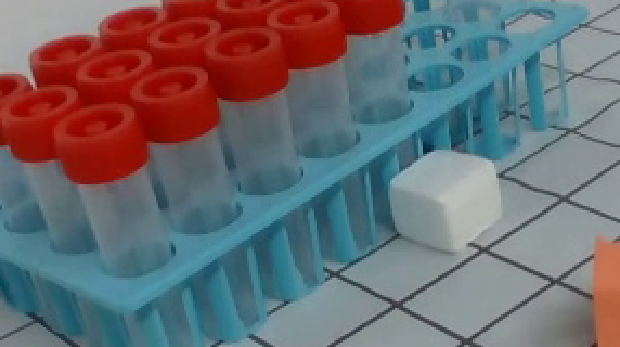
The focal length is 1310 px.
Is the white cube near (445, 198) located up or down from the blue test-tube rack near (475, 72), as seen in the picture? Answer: down
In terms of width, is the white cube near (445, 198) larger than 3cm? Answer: yes
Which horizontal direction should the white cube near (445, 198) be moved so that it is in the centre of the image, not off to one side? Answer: left
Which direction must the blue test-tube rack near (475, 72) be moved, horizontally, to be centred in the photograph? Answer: left
